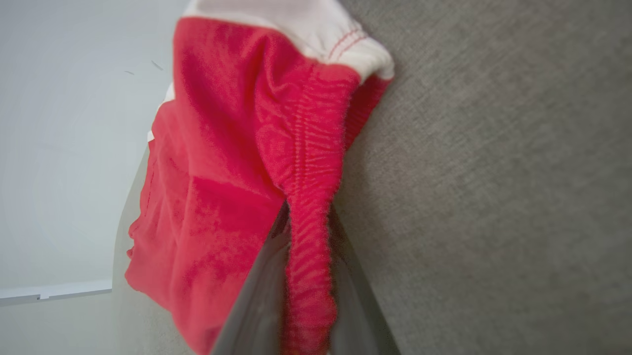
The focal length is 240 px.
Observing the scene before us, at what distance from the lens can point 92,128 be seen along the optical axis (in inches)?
18.80

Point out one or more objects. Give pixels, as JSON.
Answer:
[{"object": "red waistband", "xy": [308, 217]}]

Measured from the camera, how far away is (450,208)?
6.5 cm

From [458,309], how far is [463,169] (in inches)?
1.47

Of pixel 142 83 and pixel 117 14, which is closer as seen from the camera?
pixel 117 14

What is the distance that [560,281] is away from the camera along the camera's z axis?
0.164ft

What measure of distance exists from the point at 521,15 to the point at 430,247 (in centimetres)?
6.0

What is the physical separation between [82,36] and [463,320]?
0.56 m

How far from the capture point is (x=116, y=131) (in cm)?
50.2

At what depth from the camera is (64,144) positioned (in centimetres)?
48.4

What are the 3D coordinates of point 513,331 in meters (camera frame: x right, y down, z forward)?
(0.047, 0.032, 0.056)

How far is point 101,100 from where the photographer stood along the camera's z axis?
440 mm

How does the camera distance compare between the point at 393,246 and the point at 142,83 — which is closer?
the point at 393,246

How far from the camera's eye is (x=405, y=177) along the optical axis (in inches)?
2.89

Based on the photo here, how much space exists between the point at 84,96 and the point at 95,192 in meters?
0.30

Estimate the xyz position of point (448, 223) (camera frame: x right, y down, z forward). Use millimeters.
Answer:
(36, 7, 65)

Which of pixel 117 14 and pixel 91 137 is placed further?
pixel 91 137

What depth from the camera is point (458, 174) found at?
6.3 cm
